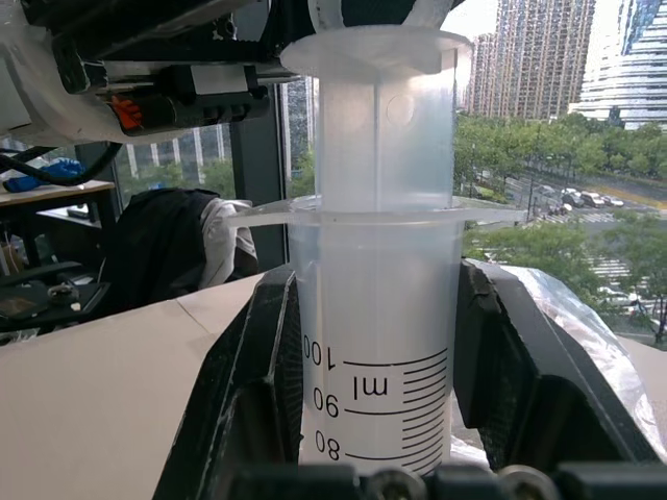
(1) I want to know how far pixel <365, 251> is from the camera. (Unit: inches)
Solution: I'd say 2.9 inches.
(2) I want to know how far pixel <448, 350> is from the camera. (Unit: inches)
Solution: I'd say 3.3 inches.
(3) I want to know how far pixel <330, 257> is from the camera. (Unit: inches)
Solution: I'd say 3.0 inches.
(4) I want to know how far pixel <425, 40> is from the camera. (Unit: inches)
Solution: I'd say 2.8 inches.
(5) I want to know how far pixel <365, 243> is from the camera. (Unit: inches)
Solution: I'd say 2.9 inches.
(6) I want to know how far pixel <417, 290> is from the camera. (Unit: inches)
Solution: I'd say 3.0 inches.
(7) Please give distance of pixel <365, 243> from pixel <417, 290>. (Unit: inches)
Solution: Just about 0.5 inches.
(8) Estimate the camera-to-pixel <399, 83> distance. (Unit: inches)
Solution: Close to 2.9 inches.
